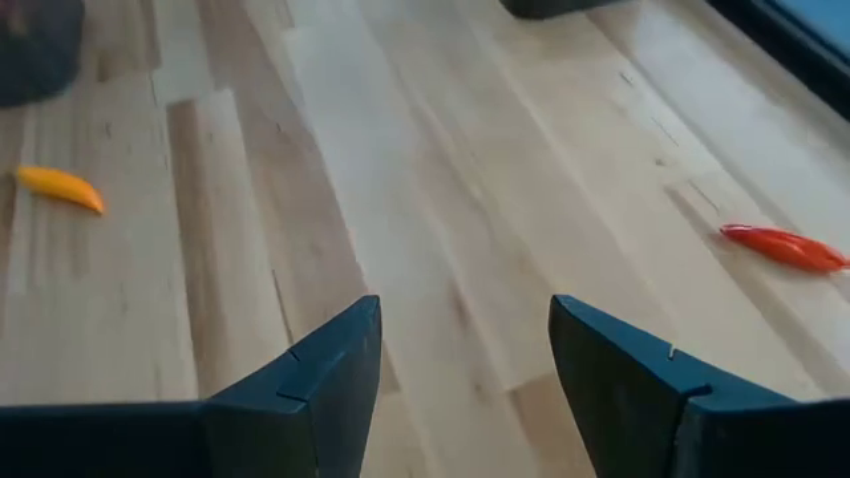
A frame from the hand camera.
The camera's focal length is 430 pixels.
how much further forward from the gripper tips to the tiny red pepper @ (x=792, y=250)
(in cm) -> 11
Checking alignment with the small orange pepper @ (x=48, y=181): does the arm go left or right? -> left
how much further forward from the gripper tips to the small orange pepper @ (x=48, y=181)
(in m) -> 0.14
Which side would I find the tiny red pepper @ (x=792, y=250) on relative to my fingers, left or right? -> right
